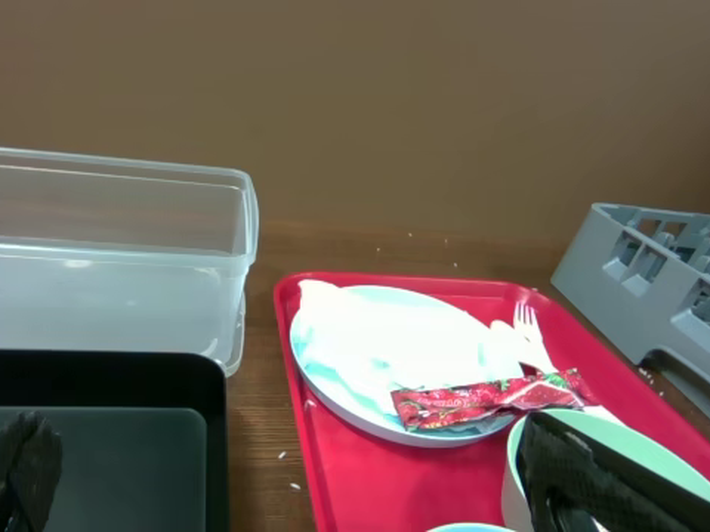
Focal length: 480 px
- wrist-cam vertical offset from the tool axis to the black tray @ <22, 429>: up: 9 millimeters
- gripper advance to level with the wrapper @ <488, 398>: 192 millimeters
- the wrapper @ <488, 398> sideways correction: right: 141 millimeters
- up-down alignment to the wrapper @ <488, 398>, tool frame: down: 159 millimeters
